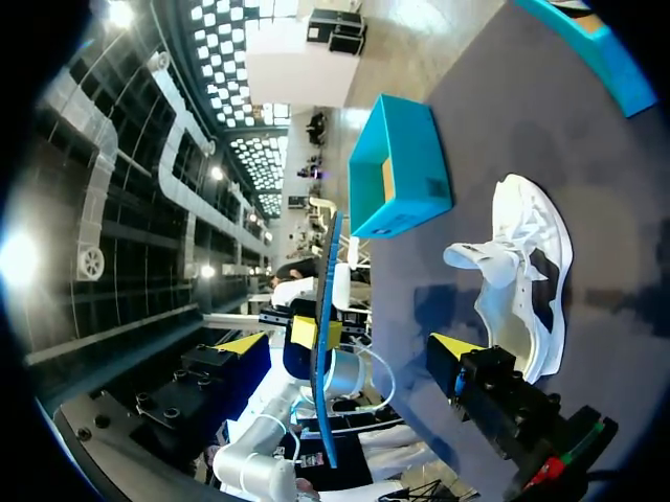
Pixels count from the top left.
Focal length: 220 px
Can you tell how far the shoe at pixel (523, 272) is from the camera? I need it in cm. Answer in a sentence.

In this image, the depth of the shoe at pixel (523, 272) is roughly 18 centimetres.

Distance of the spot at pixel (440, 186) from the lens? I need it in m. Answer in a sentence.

The range from the camera to the spot at pixel (440, 186) is 0.42 metres.

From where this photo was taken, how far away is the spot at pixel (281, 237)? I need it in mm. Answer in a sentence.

From where the picture was taken, the spot at pixel (281, 237) is about 7105 millimetres away.

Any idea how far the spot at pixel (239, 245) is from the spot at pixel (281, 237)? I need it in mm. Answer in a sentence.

Taking depth into account, the spot at pixel (239, 245) and the spot at pixel (281, 237) are 1672 millimetres apart.

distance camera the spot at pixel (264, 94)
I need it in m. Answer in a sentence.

Looking through the camera, the spot at pixel (264, 94) is about 4.34 metres away.

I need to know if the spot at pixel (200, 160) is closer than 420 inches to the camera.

yep

